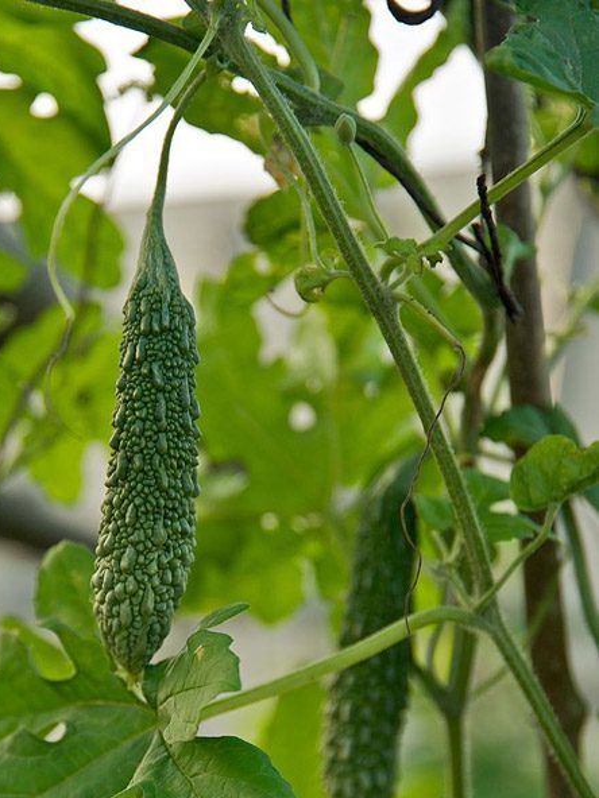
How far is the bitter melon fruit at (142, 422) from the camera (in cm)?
88.2
